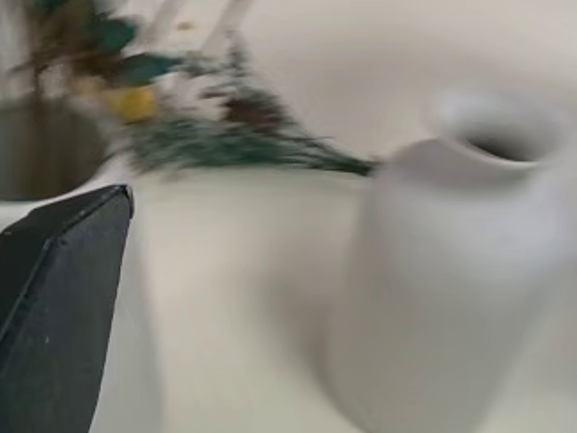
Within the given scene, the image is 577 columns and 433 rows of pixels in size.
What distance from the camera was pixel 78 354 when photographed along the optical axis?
81 millimetres

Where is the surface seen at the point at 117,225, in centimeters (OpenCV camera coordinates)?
(-2.3, 0.1, 9.6)

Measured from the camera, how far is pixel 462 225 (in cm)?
23.2

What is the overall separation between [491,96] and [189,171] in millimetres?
203

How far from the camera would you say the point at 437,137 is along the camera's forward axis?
0.766 ft

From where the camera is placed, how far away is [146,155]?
398mm

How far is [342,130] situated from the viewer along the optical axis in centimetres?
45.1

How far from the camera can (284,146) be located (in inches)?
16.11

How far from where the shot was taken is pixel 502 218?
0.759ft

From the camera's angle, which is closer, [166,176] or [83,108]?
[83,108]

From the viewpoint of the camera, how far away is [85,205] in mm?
90

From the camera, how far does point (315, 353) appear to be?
1.067 feet

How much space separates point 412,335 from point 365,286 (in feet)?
0.077

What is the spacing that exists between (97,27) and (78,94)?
0.076 feet

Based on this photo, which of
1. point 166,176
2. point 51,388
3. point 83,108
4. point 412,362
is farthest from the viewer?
point 166,176

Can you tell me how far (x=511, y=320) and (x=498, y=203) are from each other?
1.84 inches

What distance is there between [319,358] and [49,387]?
0.842 feet

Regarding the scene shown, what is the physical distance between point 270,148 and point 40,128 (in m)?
0.206

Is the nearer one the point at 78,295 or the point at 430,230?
the point at 78,295

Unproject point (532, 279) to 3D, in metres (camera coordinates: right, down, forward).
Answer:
(0.083, 0.021, 0.242)

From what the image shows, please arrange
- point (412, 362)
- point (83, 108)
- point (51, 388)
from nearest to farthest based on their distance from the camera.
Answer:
point (51, 388) → point (83, 108) → point (412, 362)

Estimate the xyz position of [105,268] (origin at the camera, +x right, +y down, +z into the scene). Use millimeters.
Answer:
(-23, 7, 91)
